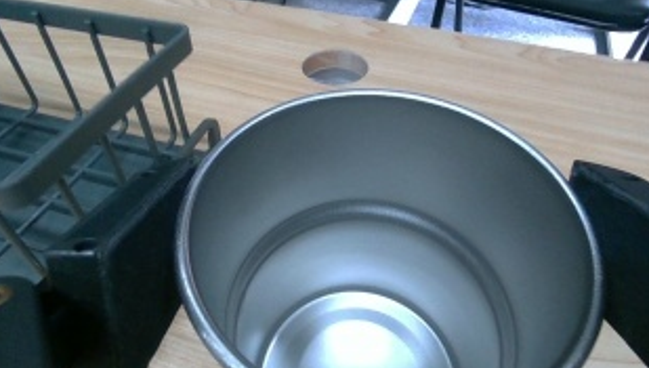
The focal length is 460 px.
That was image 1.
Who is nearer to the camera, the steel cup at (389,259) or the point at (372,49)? steel cup at (389,259)
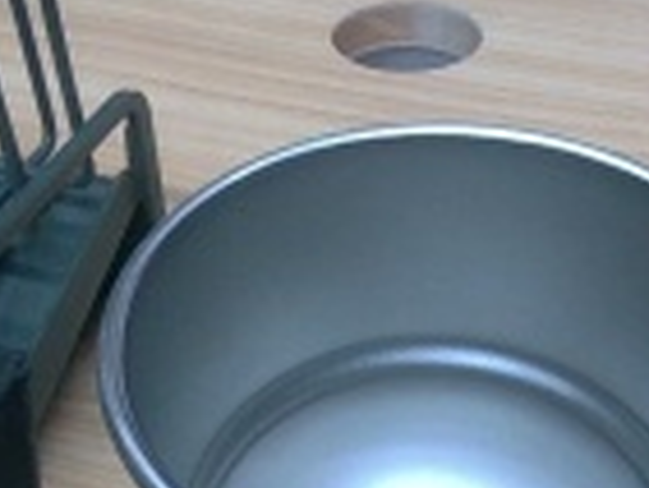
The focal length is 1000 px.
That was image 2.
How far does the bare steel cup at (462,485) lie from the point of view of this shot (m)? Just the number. 0.166
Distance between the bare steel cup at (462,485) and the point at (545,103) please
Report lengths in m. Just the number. 0.167
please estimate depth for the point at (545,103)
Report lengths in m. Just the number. 0.306
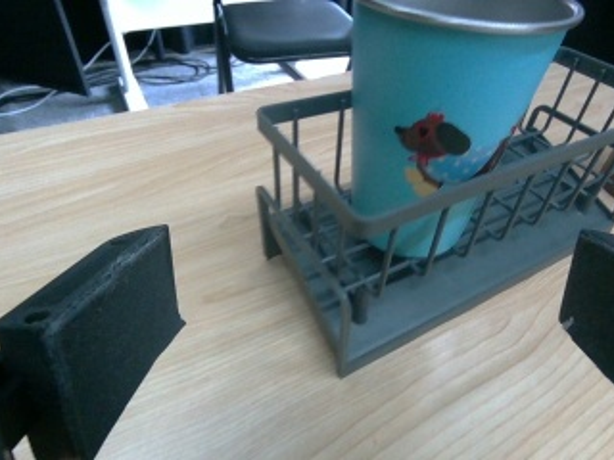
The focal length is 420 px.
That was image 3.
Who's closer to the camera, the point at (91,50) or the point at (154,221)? point at (154,221)
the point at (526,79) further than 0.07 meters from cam Yep
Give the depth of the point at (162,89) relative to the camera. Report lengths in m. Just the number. 1.763
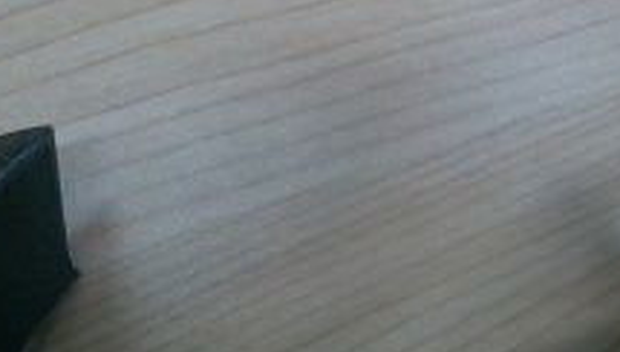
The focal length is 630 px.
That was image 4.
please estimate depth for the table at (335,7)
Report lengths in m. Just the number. 0.117
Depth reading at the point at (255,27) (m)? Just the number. 0.115
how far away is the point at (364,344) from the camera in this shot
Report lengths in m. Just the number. 0.094
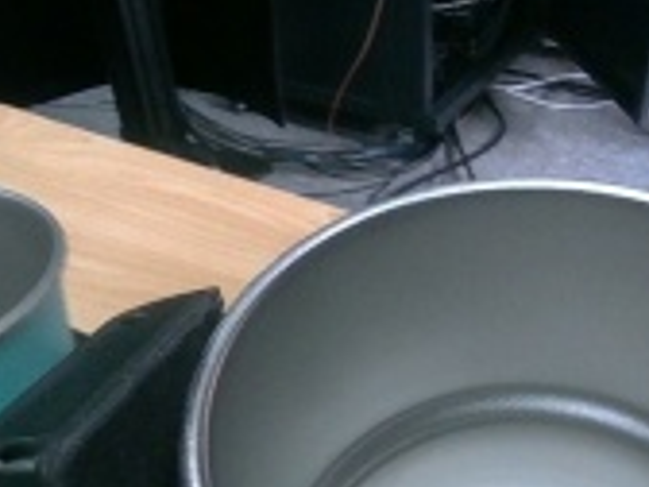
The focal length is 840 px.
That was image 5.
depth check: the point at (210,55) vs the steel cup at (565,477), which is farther point at (210,55)
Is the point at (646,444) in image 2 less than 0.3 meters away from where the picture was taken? Yep
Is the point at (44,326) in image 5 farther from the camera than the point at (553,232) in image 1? Yep
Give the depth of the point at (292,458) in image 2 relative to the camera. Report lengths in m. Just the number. 0.160
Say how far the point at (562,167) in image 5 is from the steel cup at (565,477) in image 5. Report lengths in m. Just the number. 1.698
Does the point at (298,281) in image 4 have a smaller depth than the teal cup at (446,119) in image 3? Yep
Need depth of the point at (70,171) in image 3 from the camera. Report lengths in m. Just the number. 0.332
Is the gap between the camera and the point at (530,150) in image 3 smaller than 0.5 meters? Yep
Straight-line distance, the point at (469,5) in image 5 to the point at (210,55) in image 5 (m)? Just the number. 0.565
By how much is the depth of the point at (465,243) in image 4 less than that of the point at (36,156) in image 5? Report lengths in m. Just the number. 0.512
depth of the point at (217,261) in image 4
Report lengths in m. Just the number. 0.099
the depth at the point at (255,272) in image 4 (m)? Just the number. 0.098
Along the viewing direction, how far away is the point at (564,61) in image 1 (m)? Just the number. 0.342
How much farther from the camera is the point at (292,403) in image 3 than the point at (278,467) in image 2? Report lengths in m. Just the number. 0.040
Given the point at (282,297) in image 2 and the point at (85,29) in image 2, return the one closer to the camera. point at (282,297) in image 2
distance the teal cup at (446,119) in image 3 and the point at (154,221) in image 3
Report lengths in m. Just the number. 0.215
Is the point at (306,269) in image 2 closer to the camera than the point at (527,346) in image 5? Nope
